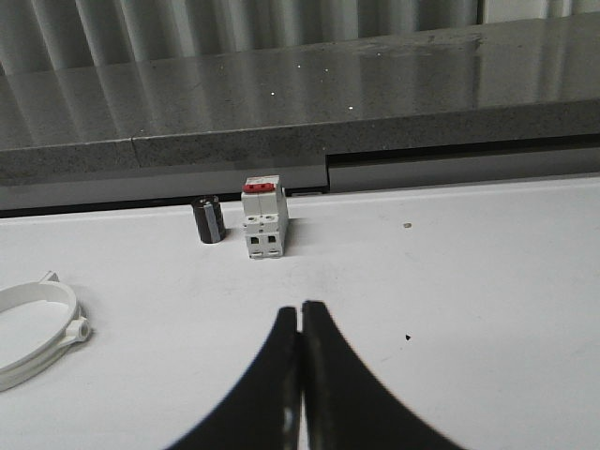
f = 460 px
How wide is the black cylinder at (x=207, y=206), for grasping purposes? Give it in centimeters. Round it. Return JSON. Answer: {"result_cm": 3}
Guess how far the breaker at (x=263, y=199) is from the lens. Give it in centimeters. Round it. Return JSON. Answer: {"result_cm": 45}
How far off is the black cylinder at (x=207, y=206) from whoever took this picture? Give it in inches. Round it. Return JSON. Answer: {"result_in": 19}
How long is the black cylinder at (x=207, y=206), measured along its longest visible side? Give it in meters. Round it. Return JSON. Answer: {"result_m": 0.05}
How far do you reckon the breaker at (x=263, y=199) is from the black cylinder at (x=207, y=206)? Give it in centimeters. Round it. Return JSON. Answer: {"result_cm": 7}
